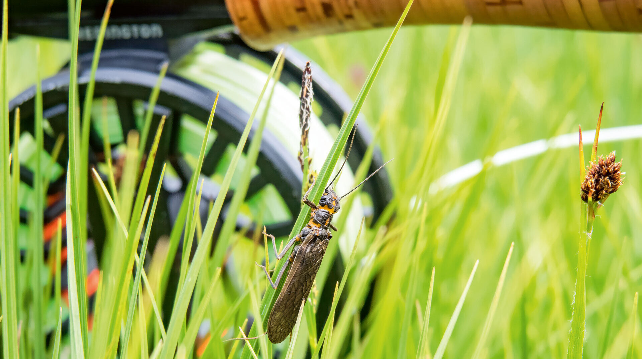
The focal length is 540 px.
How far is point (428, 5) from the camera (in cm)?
13.8
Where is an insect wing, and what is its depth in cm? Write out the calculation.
Position in the image: (296, 288)
Endpoints: (273, 342), (316, 238)
Apparent size = √((316 − 273)² + (342 − 238)²) = 113 px
Real size ≈ 2.7 cm
Depth = focal length × real size ÷ apparent size = 540 × 2.7 ÷ 113 = 12.9 cm
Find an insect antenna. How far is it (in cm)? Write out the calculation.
Position in the image: (346, 158)
Endpoints: (327, 190), (358, 124)
Apparent size = √((358 − 327)² + (190 − 124)²) = 73 px
Real size ≈ 1.7 cm
Depth = focal length × real size ÷ apparent size = 540 × 1.7 ÷ 73 = 12.6 cm
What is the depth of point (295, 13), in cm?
14.6
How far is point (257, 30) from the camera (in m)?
0.151
